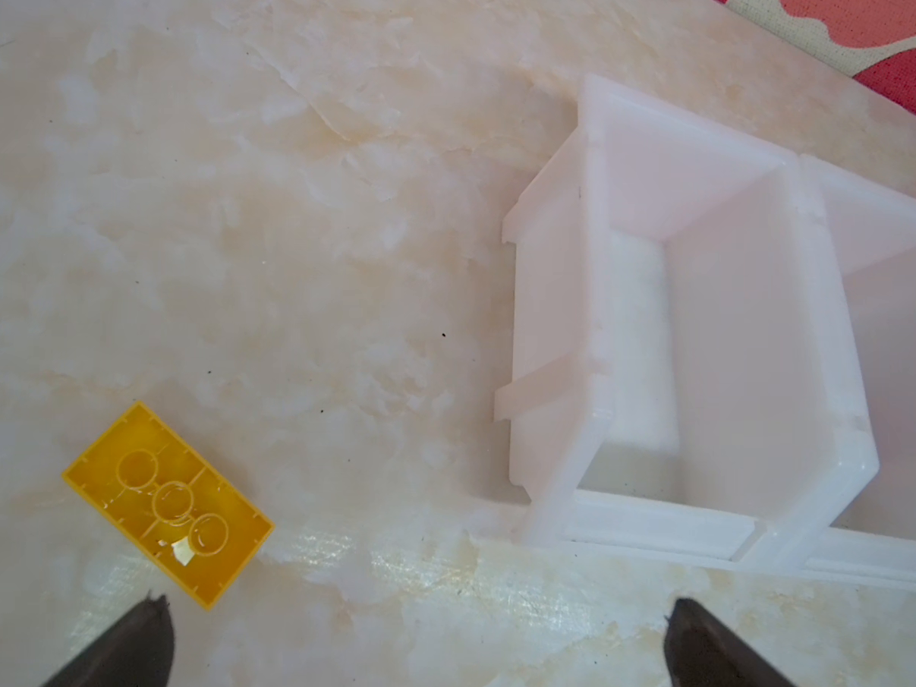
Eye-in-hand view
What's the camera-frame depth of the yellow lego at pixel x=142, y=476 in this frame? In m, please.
0.175 m.
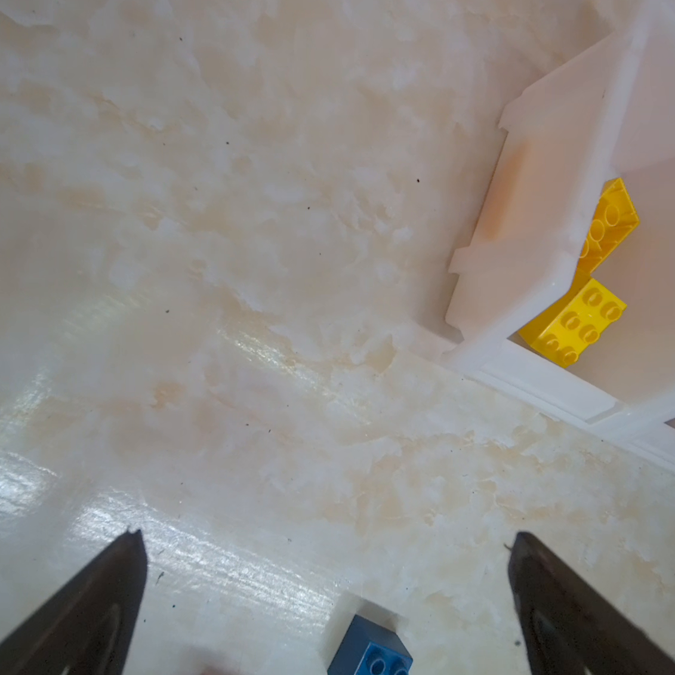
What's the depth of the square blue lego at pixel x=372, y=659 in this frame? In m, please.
0.206 m.
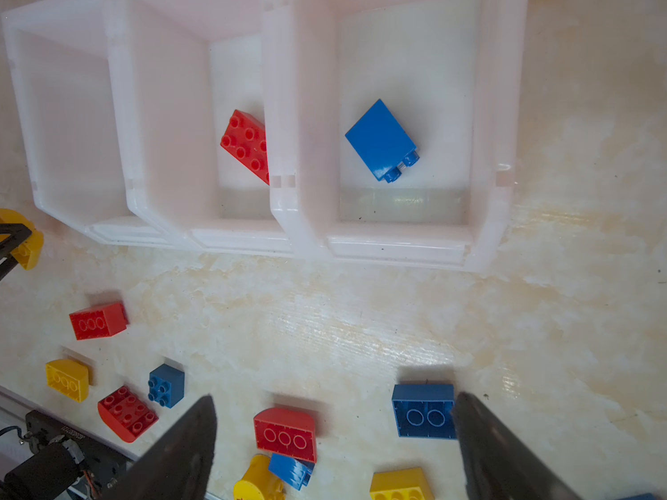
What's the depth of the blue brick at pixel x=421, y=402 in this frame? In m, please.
0.238 m.
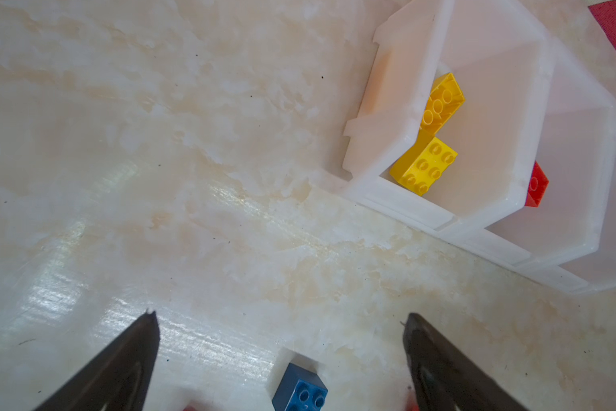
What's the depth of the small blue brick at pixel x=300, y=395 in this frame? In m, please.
0.214 m.
